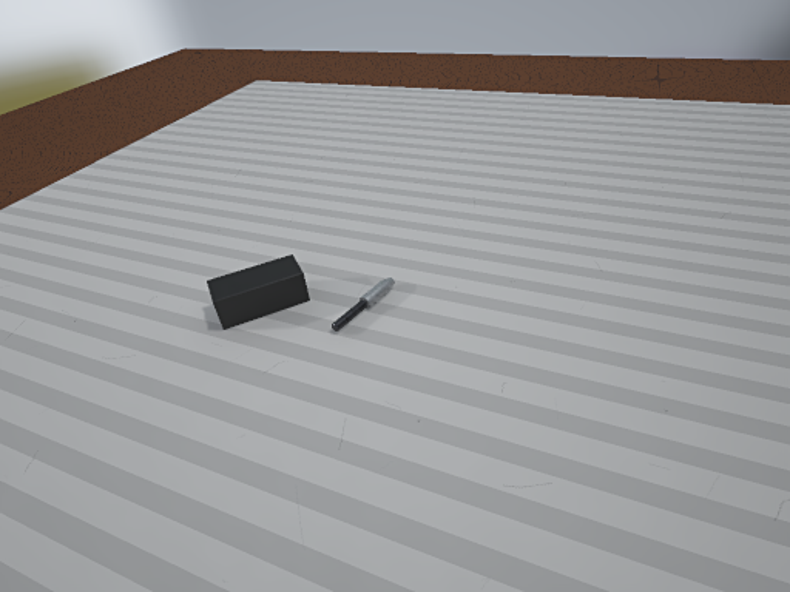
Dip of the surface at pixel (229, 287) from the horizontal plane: 1 degree
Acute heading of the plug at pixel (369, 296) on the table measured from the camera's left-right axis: 52 degrees
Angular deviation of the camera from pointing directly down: 51 degrees
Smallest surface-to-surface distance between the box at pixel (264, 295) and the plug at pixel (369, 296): 3.4 cm
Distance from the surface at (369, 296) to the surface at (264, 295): 7.0 cm
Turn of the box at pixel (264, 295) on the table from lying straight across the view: 26 degrees
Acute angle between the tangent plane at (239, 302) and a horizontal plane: 89 degrees
